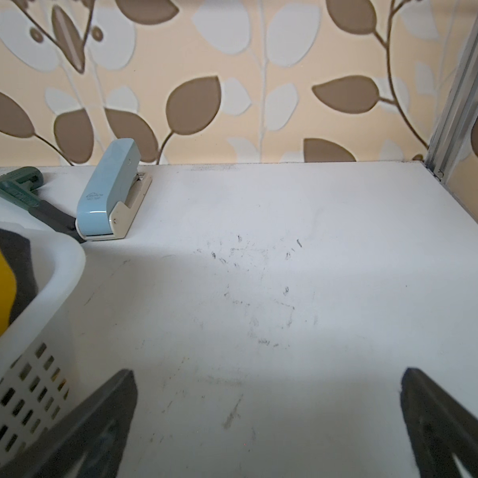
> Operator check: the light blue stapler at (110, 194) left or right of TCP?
Left.
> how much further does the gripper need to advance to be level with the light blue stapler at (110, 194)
22.9 cm.
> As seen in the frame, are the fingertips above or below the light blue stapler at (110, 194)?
Below.
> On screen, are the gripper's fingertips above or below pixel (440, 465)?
Above.
